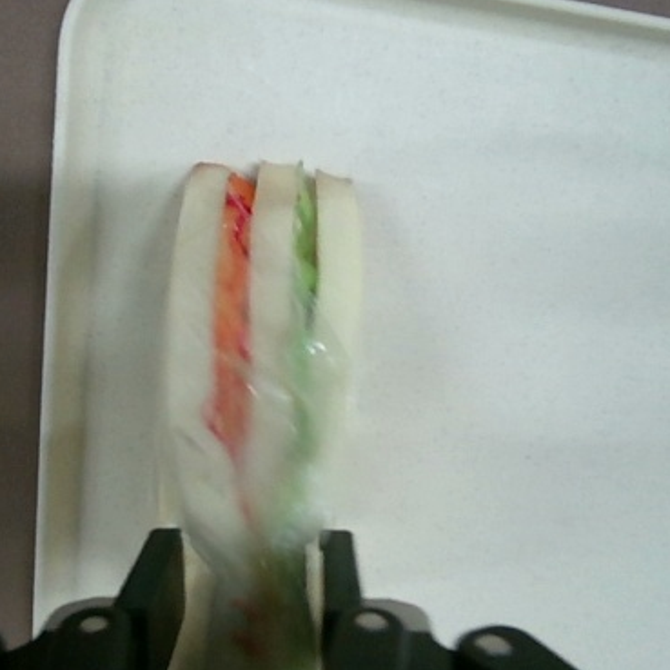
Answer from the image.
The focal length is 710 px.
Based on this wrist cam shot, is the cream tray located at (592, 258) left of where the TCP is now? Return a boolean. false
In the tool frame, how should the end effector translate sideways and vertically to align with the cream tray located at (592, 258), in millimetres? right by 109 mm, up by 67 mm
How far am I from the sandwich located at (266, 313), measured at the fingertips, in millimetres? 59 mm
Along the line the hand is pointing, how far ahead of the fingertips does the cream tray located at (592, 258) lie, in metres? 0.084 m
